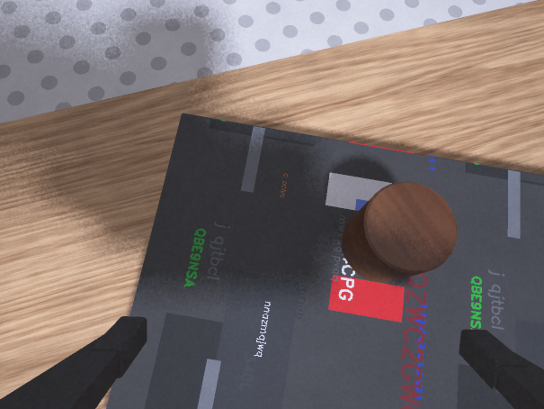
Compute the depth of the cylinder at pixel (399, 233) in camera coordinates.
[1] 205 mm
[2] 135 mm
[2]

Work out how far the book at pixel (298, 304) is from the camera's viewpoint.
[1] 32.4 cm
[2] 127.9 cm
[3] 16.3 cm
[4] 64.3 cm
[3]

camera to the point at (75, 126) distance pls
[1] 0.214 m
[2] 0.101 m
[1]

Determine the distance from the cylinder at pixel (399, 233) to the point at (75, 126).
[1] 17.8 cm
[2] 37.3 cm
[1]

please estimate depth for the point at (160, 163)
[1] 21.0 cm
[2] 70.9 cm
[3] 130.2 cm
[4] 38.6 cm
[1]

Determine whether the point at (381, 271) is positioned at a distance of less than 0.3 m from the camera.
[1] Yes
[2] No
[1]

